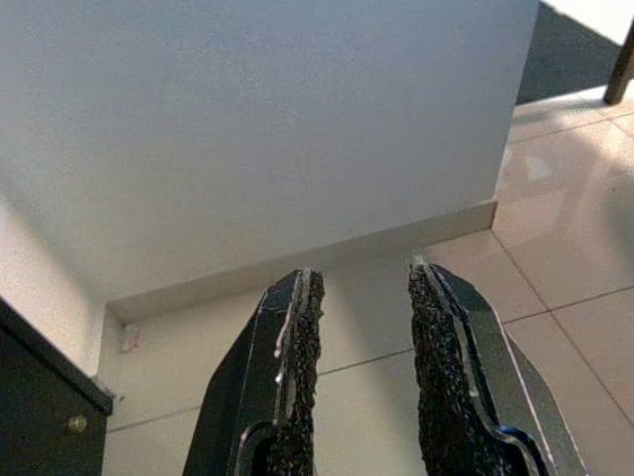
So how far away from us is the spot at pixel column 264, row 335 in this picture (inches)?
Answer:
3.1 in.
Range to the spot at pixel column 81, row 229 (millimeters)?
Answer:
828 mm.
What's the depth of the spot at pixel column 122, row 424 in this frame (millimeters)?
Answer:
874 mm.
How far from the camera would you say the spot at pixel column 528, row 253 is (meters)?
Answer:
1.037 m.
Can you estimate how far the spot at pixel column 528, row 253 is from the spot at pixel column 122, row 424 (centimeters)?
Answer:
92.3 cm.
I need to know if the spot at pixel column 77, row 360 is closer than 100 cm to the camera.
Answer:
Yes.
